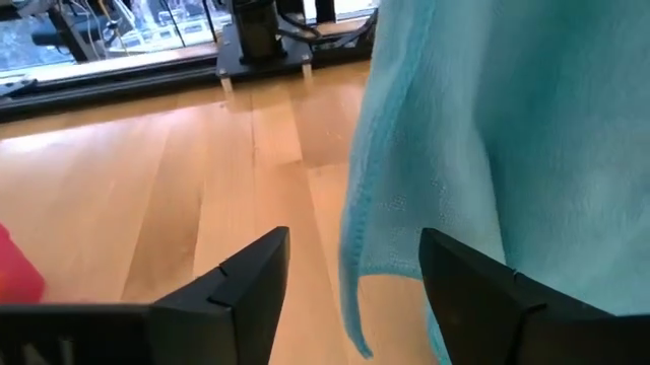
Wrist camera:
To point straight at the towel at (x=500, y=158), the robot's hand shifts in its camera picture up.
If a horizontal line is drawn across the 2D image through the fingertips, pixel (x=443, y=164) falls above it.
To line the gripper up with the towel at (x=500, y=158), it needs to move 0.056 m to the right.
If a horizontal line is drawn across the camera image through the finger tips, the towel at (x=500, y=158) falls above it.
